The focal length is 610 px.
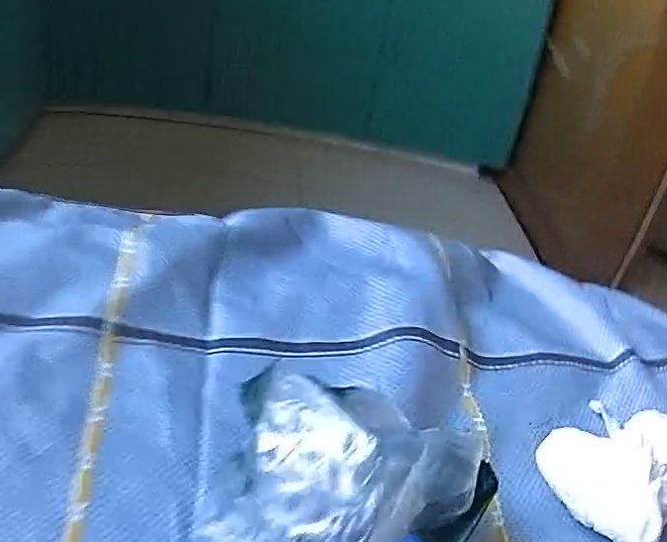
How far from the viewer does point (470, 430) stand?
23.6 centimetres

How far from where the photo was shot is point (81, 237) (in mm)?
258

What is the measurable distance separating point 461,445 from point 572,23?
1.533m

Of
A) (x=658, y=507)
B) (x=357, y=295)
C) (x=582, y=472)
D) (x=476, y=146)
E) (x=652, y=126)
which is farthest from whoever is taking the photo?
(x=476, y=146)

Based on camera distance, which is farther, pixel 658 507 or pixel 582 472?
pixel 582 472

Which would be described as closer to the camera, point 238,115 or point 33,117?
point 33,117

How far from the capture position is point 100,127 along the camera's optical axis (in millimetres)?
1454

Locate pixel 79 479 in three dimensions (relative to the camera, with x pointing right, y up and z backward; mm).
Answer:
(-80, -67, -175)

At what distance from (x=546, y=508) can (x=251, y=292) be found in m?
0.155

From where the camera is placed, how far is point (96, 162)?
130.9 cm

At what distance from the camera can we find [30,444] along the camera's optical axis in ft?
0.588

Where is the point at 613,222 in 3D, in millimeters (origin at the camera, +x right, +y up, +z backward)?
(599, 120, -1189)

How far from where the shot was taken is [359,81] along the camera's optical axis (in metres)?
1.544

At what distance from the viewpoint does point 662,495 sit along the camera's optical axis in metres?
0.186

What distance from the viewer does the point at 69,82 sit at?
1.450 metres

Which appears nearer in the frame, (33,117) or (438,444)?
(438,444)

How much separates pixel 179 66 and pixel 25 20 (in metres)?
0.411

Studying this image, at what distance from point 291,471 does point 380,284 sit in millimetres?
140

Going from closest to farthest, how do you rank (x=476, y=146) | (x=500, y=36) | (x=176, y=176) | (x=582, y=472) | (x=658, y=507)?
(x=658, y=507)
(x=582, y=472)
(x=176, y=176)
(x=500, y=36)
(x=476, y=146)

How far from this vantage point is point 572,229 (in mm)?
1359

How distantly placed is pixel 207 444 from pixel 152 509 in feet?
0.108

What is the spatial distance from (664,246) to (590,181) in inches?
23.46

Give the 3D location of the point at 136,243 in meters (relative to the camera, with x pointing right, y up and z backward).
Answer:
(-0.086, 0.013, -0.259)
